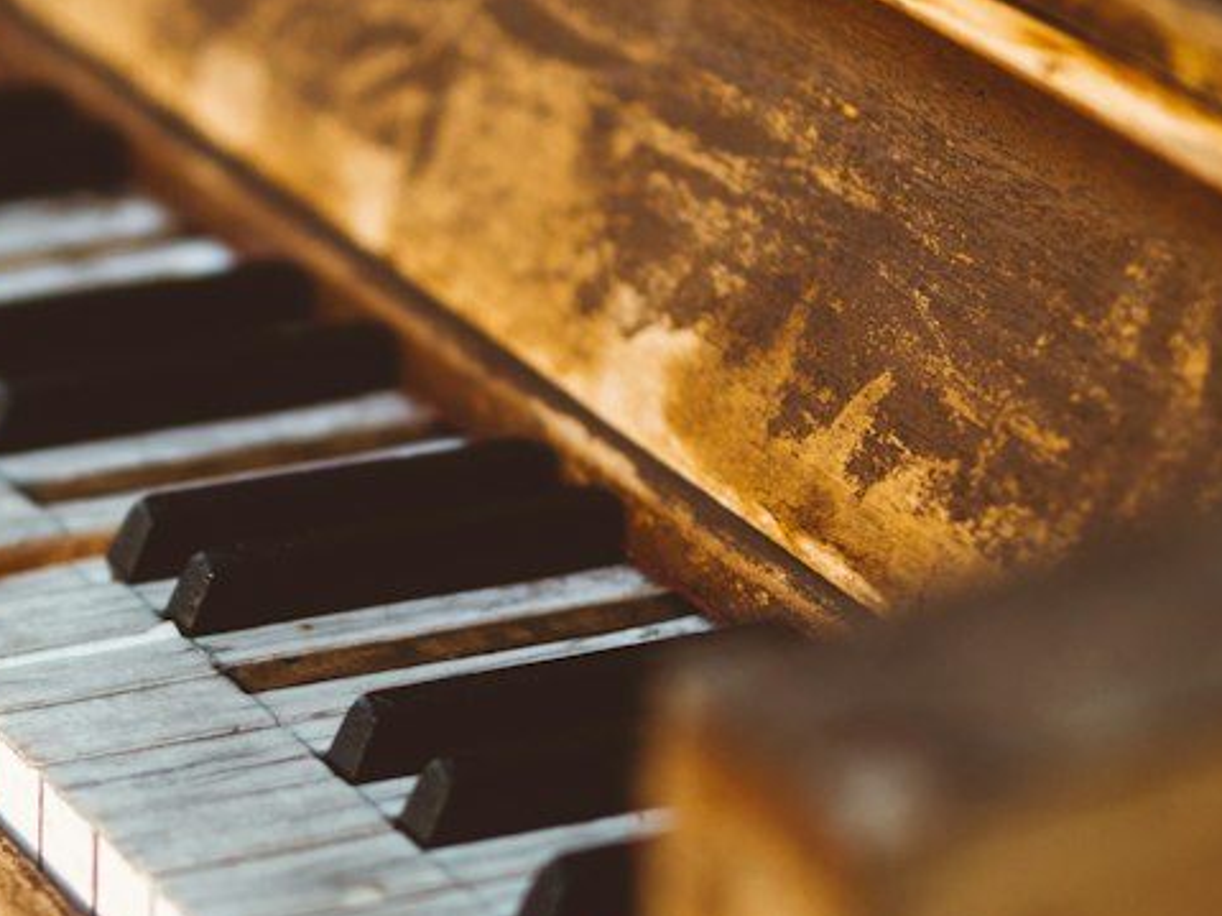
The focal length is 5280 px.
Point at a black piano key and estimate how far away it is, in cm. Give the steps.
Position in the image: (394, 562)
Opposite edges: (174, 600), (621, 524)
Size in pixels = √((621 − 174)² + (600 − 524)²) = 453 px
Physical size ≈ 7.9 cm
Depth = focal length × physical size / size in pixels = 5280 × 7.9 / 453 = 92.1 cm
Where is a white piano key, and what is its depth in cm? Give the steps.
Position in the image: (440, 628)
Opposite edges: (202, 646), (662, 593)
Size in pixels = √((662 − 202)² + (646 − 593)²) = 463 px
Physical size ≈ 7.9 cm
Depth = focal length × physical size / size in pixels = 5280 × 7.9 / 463 = 90.1 cm
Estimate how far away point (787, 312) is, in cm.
90.5
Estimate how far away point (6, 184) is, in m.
1.07
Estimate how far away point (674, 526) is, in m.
0.92
